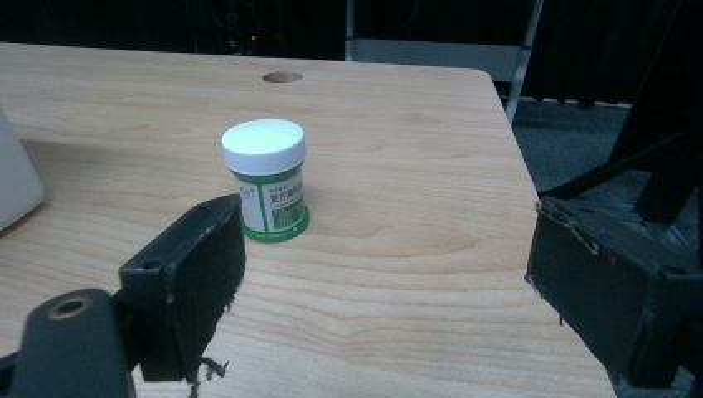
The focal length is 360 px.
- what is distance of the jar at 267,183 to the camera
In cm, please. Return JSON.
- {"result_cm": 17.5}
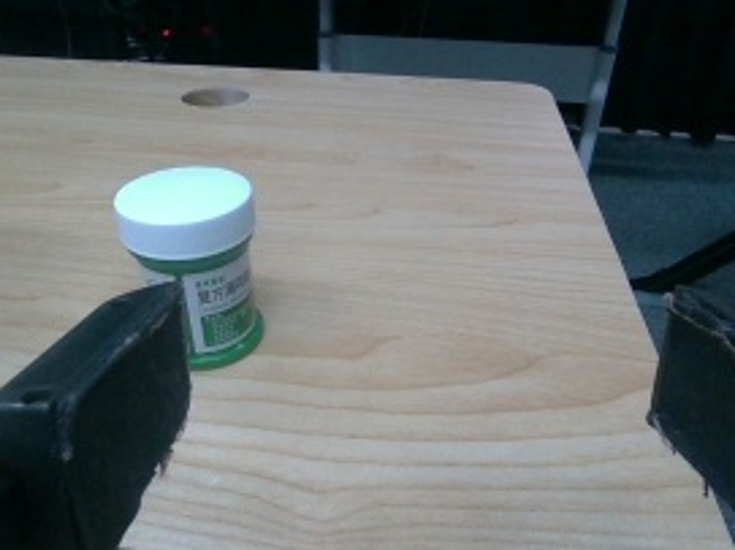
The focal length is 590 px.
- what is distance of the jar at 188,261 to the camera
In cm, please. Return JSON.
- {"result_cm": 16.9}
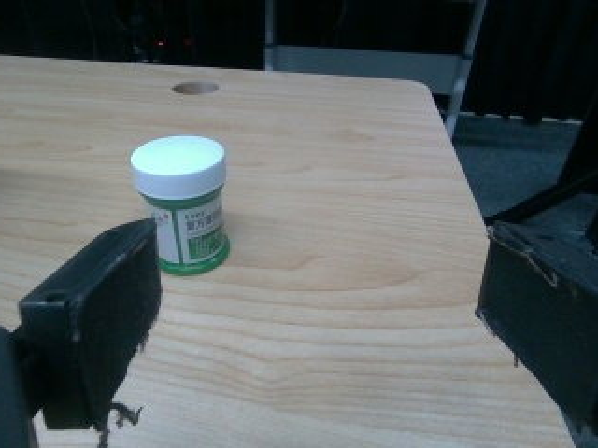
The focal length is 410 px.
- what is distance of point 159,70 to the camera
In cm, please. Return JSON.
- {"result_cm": 48.6}
